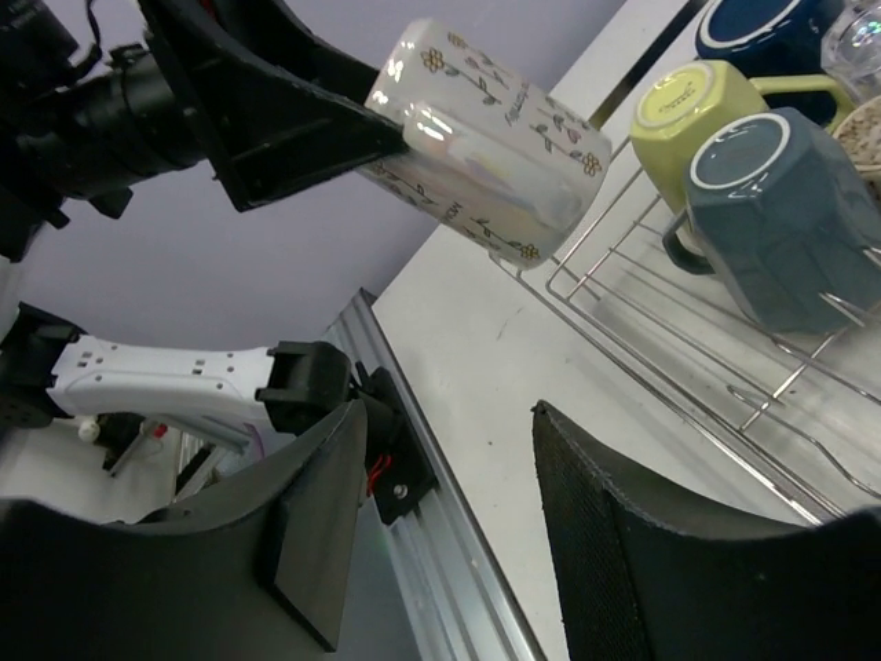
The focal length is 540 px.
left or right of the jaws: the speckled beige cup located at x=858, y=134 Right
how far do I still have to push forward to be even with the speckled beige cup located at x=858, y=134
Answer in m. 0.196 meters
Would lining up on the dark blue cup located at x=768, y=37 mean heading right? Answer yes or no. Yes
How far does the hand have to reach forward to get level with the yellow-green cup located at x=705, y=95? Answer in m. 0.212 meters
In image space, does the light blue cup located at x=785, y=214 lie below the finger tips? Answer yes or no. No
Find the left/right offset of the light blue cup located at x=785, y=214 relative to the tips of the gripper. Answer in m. 0.153 meters to the right
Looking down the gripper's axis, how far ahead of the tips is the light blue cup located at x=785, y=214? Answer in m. 0.119 meters
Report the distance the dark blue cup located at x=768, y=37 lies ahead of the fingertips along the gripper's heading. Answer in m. 0.270 meters
